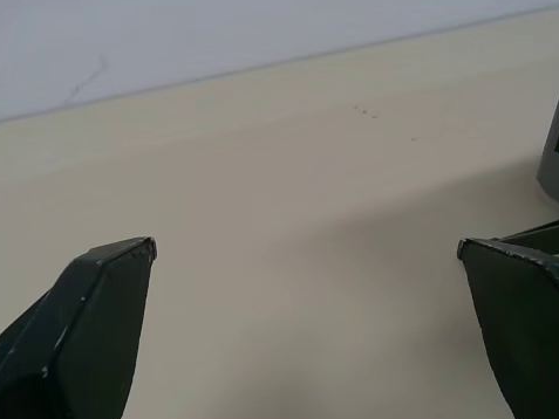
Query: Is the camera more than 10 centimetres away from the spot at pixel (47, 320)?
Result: No
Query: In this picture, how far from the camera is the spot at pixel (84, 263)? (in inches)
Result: Somewhere near 2.9 inches.
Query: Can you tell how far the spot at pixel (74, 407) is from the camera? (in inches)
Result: The spot at pixel (74, 407) sits about 2.4 inches away.
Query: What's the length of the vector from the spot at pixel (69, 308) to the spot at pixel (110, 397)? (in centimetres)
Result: About 1.8 centimetres.
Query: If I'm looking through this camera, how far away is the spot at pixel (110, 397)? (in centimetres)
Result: 7.2 centimetres or so.
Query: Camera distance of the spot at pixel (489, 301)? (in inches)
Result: Somewhere near 3.6 inches.
